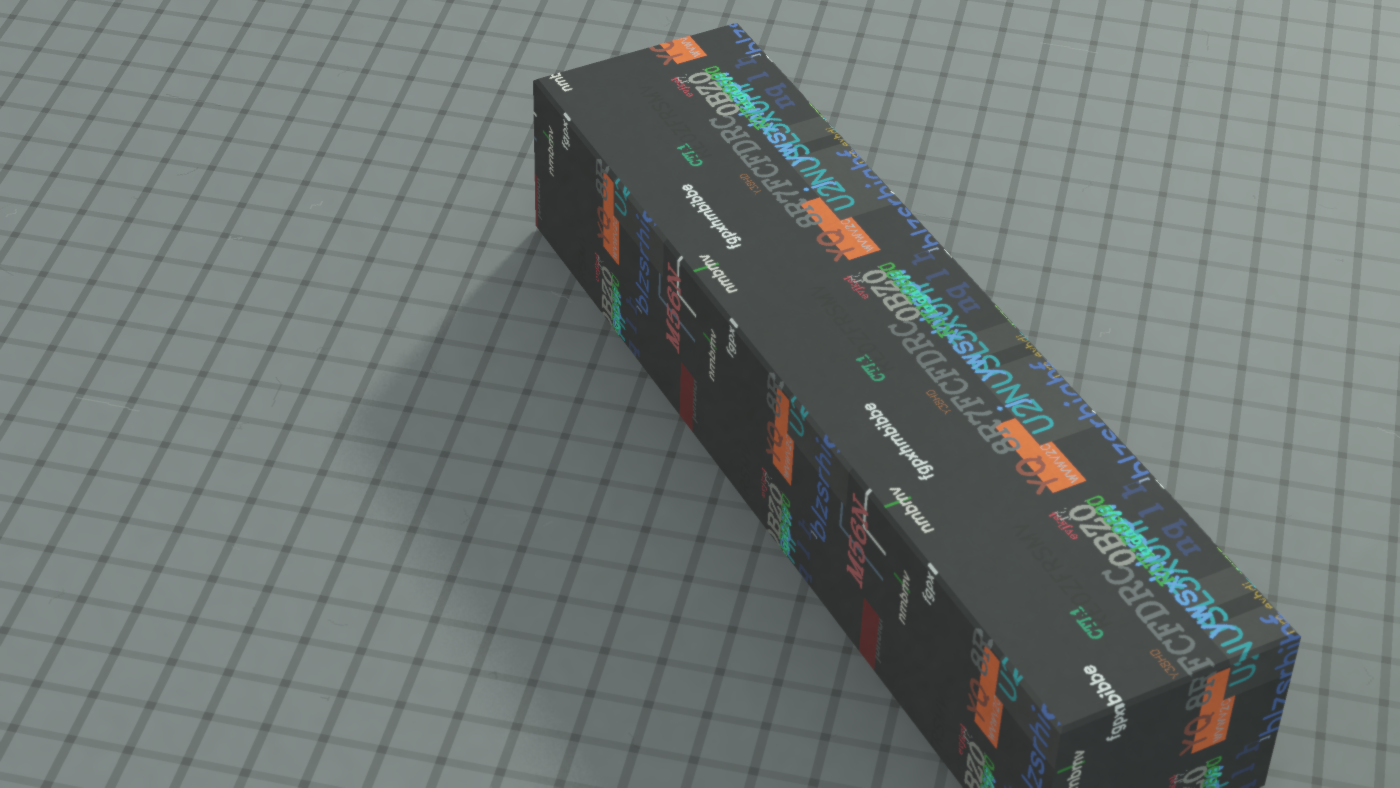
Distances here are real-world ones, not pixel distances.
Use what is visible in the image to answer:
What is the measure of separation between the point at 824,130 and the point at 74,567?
0.571 feet

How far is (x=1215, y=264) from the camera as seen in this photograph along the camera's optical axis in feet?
2.016

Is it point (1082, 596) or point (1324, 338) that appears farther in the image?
point (1324, 338)

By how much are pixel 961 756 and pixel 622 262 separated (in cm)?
13.5

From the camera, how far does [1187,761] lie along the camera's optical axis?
0.486 meters

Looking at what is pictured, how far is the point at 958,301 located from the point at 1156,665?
0.318 feet

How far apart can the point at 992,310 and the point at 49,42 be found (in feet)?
0.831

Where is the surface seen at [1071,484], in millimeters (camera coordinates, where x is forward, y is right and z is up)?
(503, 66, -16)

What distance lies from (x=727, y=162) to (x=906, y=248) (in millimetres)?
44

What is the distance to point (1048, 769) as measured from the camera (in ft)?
1.537

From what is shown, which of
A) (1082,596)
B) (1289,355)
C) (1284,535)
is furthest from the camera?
(1289,355)

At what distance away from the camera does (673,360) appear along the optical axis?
567 mm

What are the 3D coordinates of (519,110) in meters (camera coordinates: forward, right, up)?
(0.650, -0.042, 0.065)

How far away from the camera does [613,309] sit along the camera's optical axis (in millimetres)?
589

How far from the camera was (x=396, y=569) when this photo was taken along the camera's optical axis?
1.770 ft

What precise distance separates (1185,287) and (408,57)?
19.1 cm

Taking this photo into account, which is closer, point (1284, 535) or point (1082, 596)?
point (1082, 596)

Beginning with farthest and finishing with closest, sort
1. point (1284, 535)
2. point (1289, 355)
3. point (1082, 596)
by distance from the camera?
point (1289, 355), point (1284, 535), point (1082, 596)

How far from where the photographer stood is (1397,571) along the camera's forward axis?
21.50 inches

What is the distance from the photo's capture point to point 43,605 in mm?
530

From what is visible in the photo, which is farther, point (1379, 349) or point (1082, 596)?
point (1379, 349)

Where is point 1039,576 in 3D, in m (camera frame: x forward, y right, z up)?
(0.486, 0.058, -0.031)

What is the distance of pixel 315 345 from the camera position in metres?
0.587
